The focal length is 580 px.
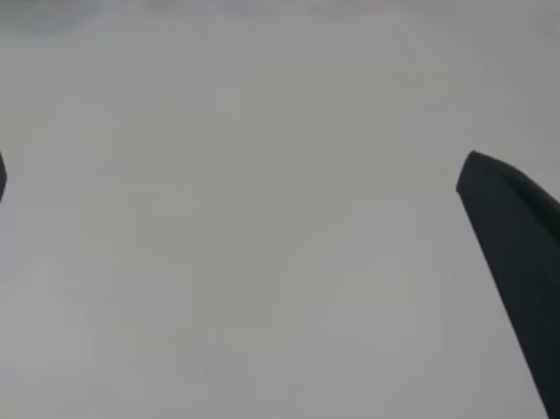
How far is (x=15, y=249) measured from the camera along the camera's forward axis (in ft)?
0.905

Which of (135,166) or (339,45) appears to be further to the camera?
(339,45)

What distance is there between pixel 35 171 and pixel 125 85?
3.92 inches

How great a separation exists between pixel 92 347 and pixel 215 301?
0.194ft

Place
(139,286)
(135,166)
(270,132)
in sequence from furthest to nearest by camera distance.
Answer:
(270,132), (135,166), (139,286)

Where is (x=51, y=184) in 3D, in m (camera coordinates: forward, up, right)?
(0.310, 0.014, -0.128)

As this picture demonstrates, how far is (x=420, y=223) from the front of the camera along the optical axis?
319 mm

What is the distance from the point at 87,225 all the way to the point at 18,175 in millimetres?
60

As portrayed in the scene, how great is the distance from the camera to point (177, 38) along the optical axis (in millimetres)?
433

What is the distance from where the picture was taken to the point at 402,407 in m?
0.244

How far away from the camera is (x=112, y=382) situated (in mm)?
234

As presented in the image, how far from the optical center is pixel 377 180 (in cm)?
33.9

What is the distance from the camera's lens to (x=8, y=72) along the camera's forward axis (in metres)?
0.383

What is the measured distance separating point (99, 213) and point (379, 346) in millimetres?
153

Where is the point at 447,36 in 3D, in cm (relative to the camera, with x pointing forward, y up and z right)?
(46.6, 13.2, 12.5)

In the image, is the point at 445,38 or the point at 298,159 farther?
the point at 445,38

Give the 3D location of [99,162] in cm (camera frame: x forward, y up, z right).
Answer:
(32.8, 2.7, -10.6)

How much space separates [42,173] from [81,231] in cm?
5.3

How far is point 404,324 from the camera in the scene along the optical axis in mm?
272

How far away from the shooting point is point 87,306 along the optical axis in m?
0.257

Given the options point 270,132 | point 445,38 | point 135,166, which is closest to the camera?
point 135,166

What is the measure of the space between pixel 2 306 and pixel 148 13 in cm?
29.2

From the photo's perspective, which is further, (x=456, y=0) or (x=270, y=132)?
(x=456, y=0)
